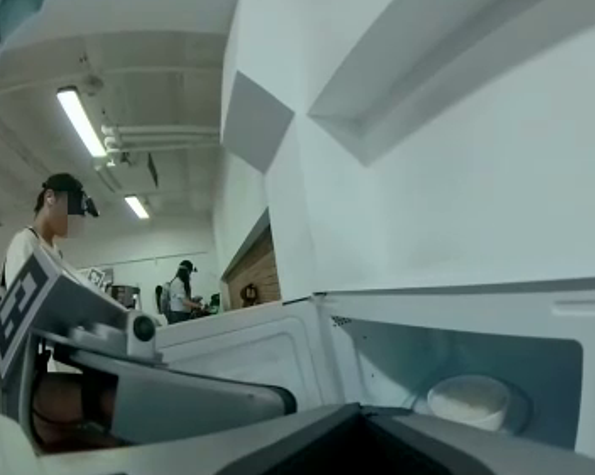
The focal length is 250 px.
Q1. which one closer to camera, point (171,103) or point (371,225)?
A1. Point (371,225).

Q2. Distance of point (291,374) relative to point (239,227)?
A2. 187.7 centimeters.

Q3. I want to know how far point (239,227) is from the camera.
A3. 210.0 centimeters.

Q4. How far is point (171,103) to point (239,92)?
A4. 231.5 centimeters.

